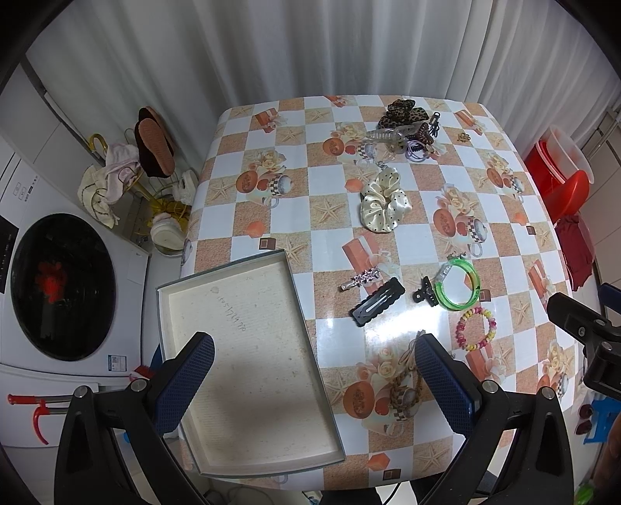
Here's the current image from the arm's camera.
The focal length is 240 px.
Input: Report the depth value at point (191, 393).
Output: around 3.2 inches
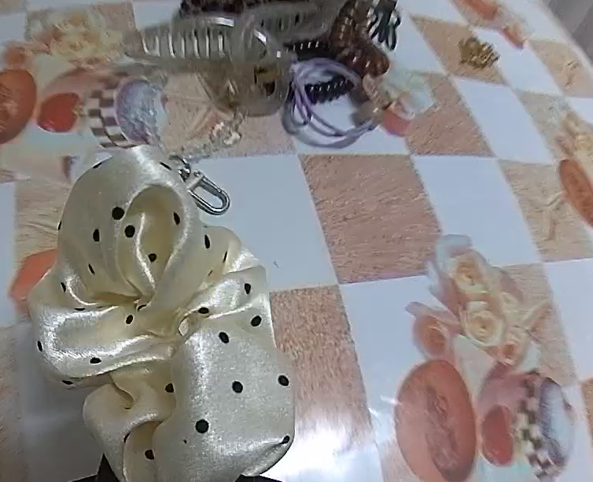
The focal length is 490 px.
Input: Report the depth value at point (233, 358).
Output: around 4.1 inches
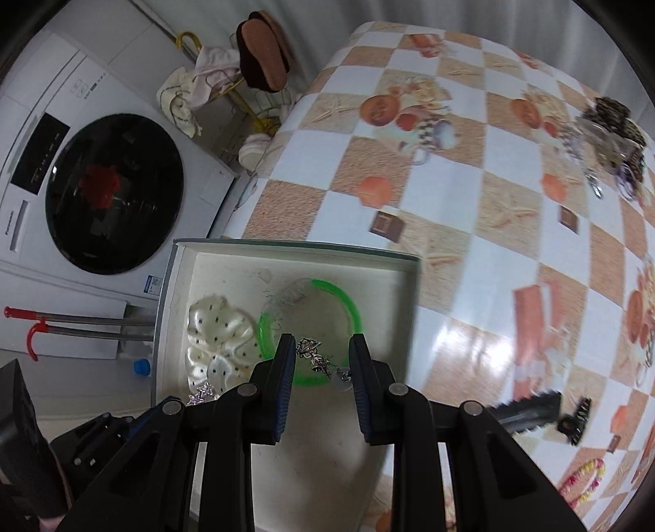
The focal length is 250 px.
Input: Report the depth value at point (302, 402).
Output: around 6.8 inches
